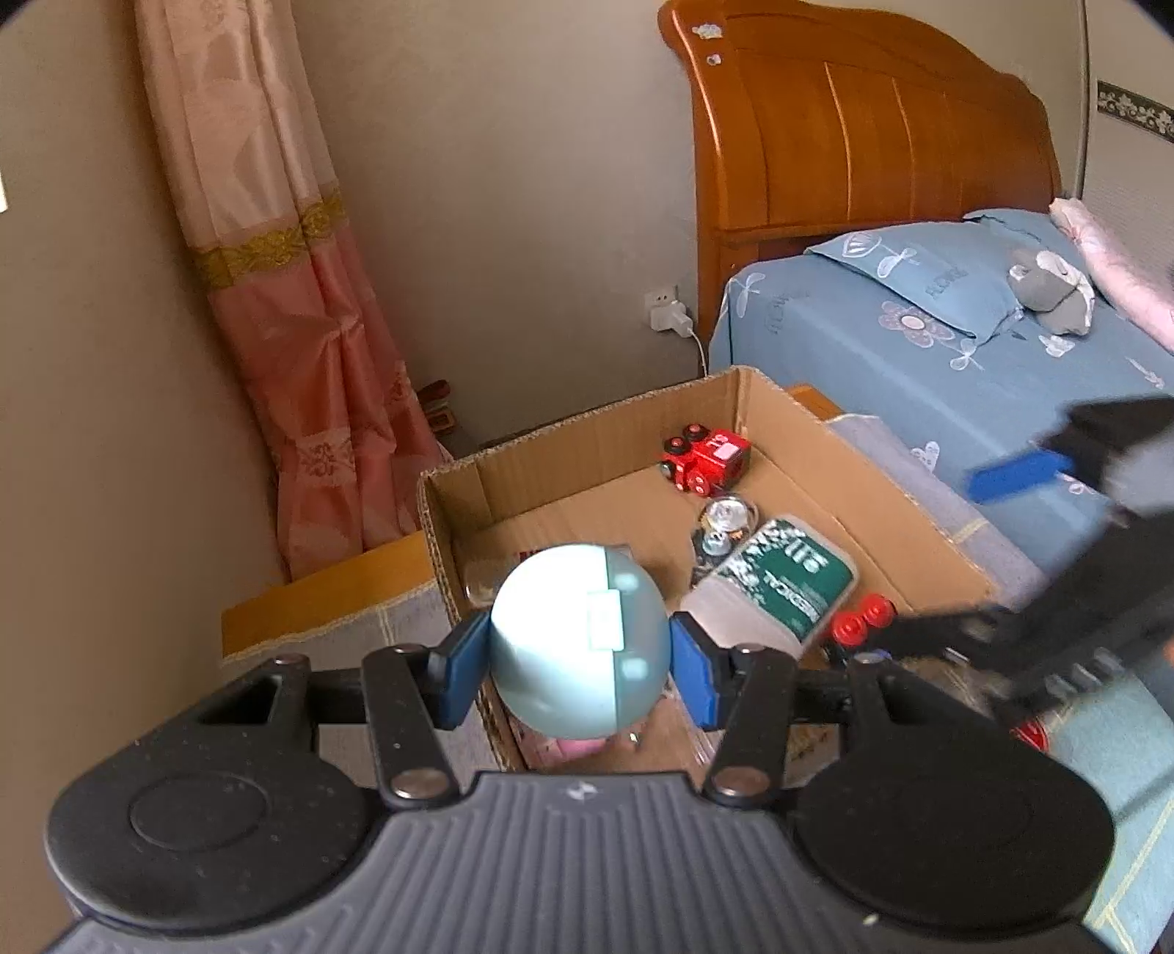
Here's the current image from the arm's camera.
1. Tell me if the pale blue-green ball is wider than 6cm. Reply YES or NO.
NO
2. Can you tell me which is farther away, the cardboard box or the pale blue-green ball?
the cardboard box
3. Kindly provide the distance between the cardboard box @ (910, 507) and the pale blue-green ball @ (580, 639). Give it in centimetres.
about 23.2cm
